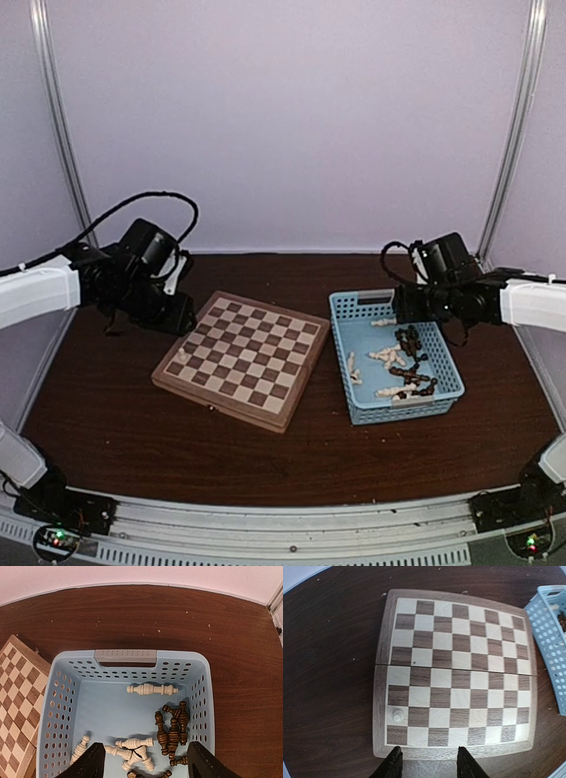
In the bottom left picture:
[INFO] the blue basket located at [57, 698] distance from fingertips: 16 centimeters.
